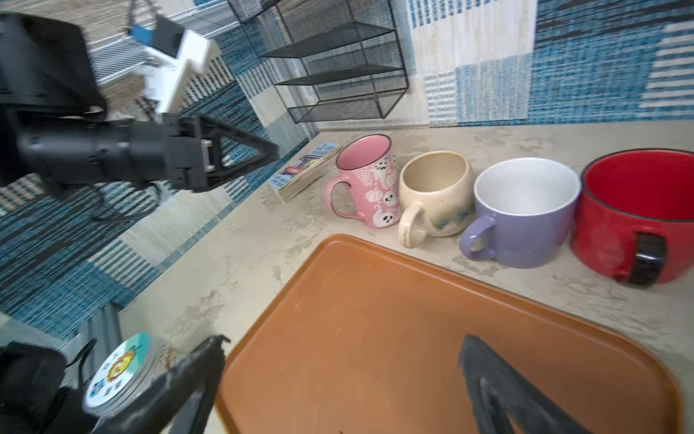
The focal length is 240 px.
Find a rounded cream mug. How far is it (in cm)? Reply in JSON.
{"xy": [436, 195], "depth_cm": 28.8}
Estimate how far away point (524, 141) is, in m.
0.418
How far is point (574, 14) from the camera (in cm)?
35.9
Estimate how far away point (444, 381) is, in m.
0.229
